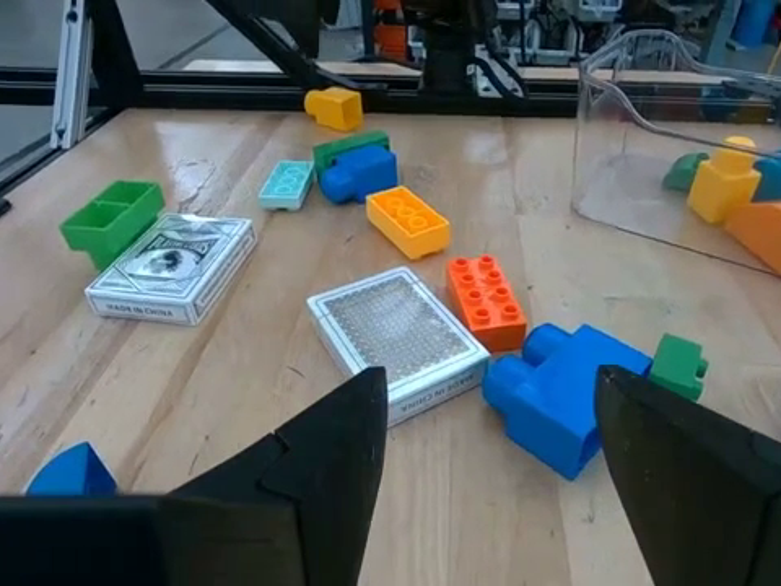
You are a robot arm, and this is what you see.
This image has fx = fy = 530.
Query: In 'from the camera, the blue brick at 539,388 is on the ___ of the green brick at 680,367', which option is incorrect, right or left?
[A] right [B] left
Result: A
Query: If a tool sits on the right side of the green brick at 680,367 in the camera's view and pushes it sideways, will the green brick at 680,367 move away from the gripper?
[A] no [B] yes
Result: A
